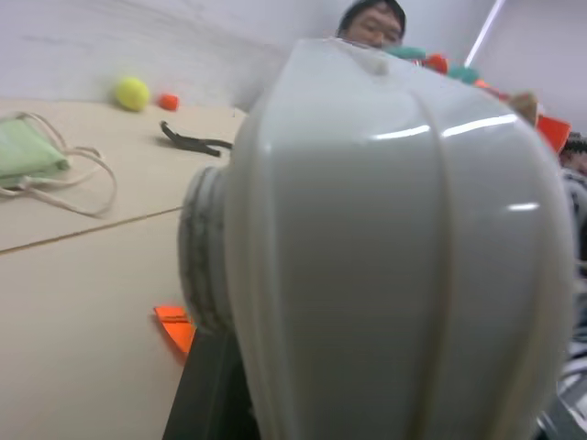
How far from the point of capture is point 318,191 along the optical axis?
6.9 centimetres

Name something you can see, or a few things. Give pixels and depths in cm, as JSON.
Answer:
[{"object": "box", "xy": [395, 248], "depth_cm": 6.9}]

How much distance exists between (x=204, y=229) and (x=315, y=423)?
0.044 metres

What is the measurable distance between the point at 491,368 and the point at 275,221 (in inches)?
2.03

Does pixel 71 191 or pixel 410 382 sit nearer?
pixel 410 382

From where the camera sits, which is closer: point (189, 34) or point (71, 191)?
point (71, 191)

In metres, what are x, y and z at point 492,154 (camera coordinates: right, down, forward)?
(0.041, -0.014, 0.074)

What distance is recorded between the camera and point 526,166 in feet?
0.243

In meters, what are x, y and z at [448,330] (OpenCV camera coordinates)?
(0.030, 0.021, 0.070)

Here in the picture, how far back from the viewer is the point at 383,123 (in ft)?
0.253

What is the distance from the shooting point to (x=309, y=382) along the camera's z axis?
2.69 inches

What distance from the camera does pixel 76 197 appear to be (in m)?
0.407

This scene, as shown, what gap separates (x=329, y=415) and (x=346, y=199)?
4.2cm

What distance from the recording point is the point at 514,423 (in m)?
0.071

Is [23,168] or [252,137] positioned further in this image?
[23,168]

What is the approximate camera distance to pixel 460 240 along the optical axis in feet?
0.226

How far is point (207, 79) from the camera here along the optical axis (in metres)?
0.884

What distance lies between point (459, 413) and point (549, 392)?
1.8 cm
